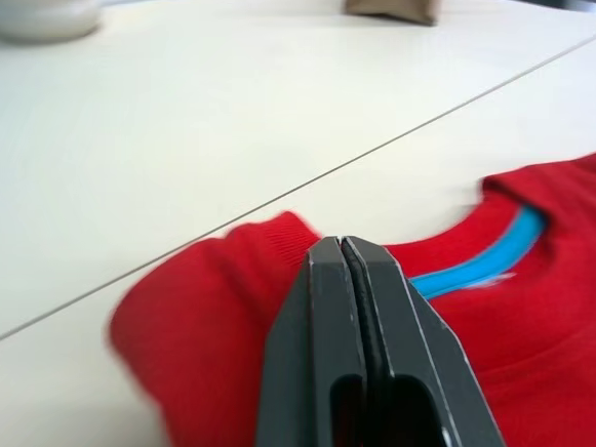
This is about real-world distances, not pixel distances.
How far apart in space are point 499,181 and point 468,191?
0.072 ft

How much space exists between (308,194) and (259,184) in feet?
0.081

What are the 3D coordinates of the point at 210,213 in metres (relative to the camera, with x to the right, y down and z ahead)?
(-0.038, -0.004, 0.177)

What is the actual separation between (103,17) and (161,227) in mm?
344

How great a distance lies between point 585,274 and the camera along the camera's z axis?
132 mm

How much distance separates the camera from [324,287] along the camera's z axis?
0.225ft

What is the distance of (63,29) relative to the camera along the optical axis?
1.107 ft

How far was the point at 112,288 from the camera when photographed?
14.0cm

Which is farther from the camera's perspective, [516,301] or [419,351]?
[516,301]

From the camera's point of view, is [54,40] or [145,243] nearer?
[145,243]

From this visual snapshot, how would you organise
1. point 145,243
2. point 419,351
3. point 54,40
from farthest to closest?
1. point 54,40
2. point 145,243
3. point 419,351

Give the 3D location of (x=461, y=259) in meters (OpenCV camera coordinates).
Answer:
(0.054, 0.012, 0.134)

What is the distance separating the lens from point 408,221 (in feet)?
0.579

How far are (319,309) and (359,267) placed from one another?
15mm

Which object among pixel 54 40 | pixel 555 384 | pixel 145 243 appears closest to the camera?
pixel 555 384

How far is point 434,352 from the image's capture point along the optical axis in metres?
0.060

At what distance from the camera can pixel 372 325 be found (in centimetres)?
6.4

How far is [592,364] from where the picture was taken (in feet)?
0.344

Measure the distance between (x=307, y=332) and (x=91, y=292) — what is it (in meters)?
0.106

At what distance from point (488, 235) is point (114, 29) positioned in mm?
388

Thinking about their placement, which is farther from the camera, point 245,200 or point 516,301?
point 245,200

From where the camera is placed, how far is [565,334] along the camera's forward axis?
0.110 metres

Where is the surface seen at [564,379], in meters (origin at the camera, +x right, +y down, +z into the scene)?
(0.067, 0.039, 0.101)
